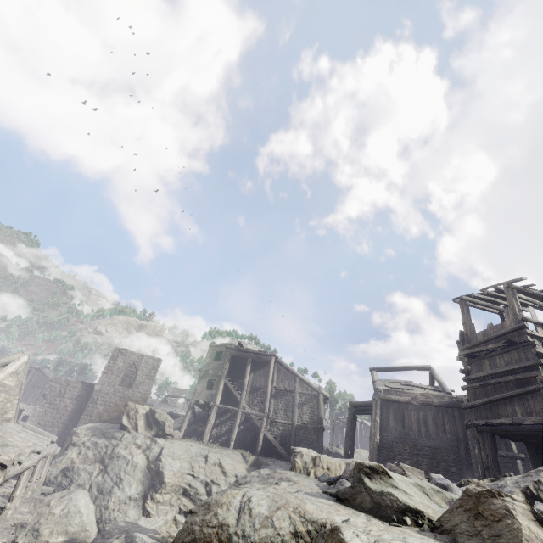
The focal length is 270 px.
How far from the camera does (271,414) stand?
2625 centimetres

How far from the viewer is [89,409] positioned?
3098 cm

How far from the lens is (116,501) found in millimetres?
16203

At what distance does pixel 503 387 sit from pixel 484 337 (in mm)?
2277

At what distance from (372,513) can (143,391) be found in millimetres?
36041

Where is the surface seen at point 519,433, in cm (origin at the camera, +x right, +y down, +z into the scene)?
(972, 636, 1063)

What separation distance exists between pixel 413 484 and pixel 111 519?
18.8m

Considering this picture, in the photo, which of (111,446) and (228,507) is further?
(111,446)

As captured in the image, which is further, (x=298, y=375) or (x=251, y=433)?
(x=298, y=375)

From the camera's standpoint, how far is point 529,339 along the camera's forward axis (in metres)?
10.4

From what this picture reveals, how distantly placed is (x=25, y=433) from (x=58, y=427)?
2126cm

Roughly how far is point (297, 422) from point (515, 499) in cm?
2564

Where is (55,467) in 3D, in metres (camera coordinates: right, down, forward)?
(-14.64, 13.32, 18.41)

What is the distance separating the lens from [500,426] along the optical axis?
10766mm

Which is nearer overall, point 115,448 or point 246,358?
point 115,448

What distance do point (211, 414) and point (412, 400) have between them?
656 inches

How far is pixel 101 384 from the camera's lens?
32.4m

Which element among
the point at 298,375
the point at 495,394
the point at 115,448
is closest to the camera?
the point at 495,394

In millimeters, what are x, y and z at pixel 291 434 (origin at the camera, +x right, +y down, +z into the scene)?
(1838, 15058, 25031)

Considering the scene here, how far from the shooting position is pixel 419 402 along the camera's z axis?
18641mm

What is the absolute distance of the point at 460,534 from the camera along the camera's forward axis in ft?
9.86

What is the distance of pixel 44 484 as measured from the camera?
17.7 m

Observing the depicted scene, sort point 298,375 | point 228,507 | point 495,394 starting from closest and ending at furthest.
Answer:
point 228,507 < point 495,394 < point 298,375
